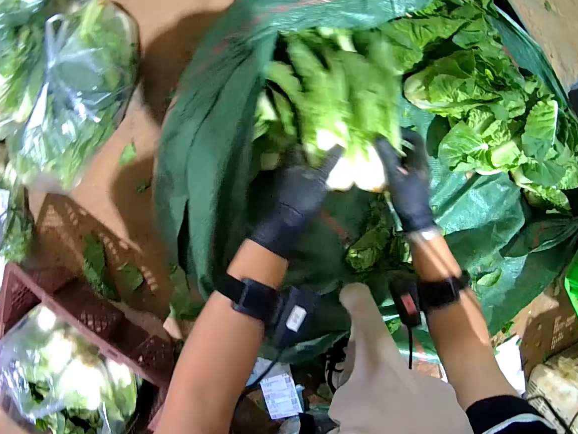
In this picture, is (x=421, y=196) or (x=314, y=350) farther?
(x=314, y=350)

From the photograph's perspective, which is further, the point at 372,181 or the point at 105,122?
the point at 105,122

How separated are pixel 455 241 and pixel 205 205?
52.7 centimetres

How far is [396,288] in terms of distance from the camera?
14.07 inches

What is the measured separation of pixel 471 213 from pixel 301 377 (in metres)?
0.522

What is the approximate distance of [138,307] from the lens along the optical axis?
584 mm

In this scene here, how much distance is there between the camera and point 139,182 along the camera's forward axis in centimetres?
54.3

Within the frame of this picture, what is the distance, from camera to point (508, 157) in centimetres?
47.7

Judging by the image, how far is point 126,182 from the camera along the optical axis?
54.1 cm

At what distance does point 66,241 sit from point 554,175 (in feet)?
3.506

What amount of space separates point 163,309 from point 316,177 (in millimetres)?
457

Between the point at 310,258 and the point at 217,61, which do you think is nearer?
the point at 217,61

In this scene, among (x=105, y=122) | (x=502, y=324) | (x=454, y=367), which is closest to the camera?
(x=454, y=367)

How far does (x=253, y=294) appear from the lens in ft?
0.963

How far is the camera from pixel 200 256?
14.14 inches

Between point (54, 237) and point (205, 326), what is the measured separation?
0.535 metres

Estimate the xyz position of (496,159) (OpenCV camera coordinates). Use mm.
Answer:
(402, -117, 489)

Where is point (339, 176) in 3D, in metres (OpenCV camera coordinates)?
(0.064, -0.052, 0.388)

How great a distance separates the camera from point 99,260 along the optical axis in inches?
22.08

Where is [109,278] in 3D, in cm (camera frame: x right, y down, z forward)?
(-38.9, 12.8, 57.0)

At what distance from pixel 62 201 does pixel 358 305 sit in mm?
637

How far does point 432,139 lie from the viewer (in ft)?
1.800

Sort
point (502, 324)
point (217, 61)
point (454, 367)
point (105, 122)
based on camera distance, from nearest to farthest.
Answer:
point (454, 367)
point (217, 61)
point (105, 122)
point (502, 324)
